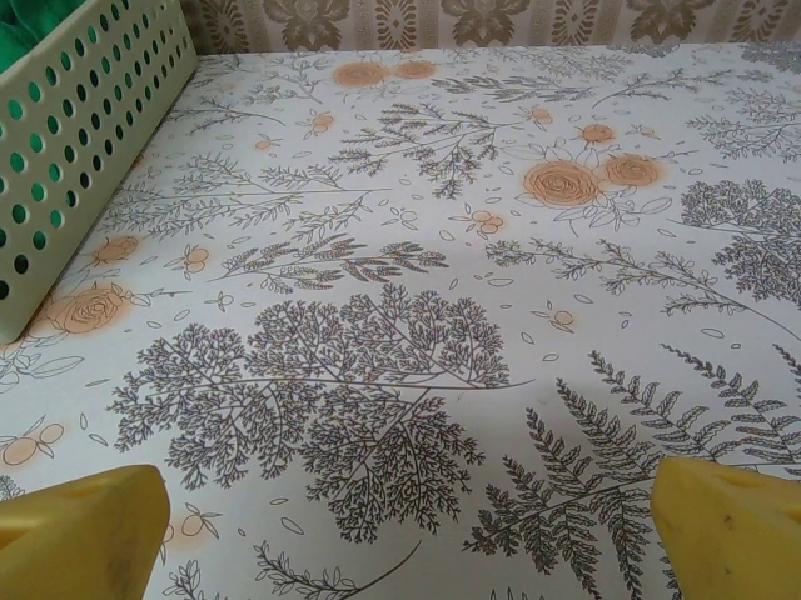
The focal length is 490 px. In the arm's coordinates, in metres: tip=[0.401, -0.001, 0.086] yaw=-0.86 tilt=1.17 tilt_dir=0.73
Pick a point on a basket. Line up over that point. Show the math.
Basket: pixel (84, 100)
Going straight down, the gripper lands at: (421, 576)
Error right in the image ~ -0.160 m
Error up in the image ~ 0.202 m
Image right, in the arm's axes = (cos(yaw), sin(yaw)) = (cos(-0.86), sin(-0.86)) = (0.652, -0.758)
Image up, in the arm's axes = (-sin(yaw), cos(yaw)) = (0.758, 0.652)
Move = error right * image right + error up * image up = -0.160 * (0.652, -0.758) + 0.202 * (0.758, 0.652) = (0.049, 0.253) m
New position = tip + move = (0.401, -0.001) + (0.049, 0.253) = (0.450, 0.252) m
Distance to move = sqrt(0.049**2 + 0.253**2) = 0.258 m
Lined up to begin with (within 0.02 m)? 0.258 >= 0.02, so no
